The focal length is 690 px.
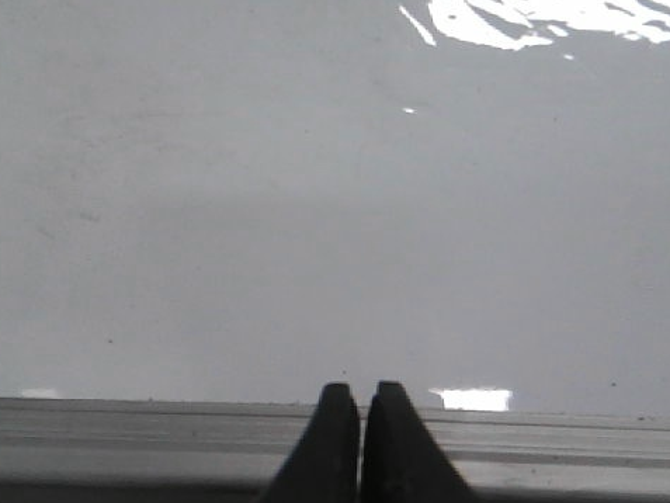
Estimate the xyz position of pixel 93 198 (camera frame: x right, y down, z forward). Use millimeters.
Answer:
(-66, -15, 194)

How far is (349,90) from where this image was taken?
0.622 feet

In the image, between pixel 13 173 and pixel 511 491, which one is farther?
pixel 13 173

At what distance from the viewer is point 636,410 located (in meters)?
0.172

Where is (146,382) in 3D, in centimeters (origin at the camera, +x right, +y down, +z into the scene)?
(-5.0, 3.5, 18.7)

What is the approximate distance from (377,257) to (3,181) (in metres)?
0.106

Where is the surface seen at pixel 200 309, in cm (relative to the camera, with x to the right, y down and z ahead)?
(-3.6, 1.6, 18.8)

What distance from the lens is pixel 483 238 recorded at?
0.181 m

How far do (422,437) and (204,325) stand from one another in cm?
10.5

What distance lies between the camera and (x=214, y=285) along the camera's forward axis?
0.188m

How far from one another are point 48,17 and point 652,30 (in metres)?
0.169

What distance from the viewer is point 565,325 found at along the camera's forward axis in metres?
0.177

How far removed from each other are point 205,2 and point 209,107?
0.031 m

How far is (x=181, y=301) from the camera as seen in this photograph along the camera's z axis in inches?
7.42

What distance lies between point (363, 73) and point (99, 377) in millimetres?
108

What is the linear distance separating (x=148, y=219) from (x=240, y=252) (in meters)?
0.027

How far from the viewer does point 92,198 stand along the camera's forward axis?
194mm

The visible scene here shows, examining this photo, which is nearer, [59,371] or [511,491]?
[511,491]

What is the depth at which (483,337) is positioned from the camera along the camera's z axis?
0.179m

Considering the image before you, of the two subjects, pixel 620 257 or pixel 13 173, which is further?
pixel 13 173

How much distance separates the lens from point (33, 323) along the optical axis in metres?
0.192
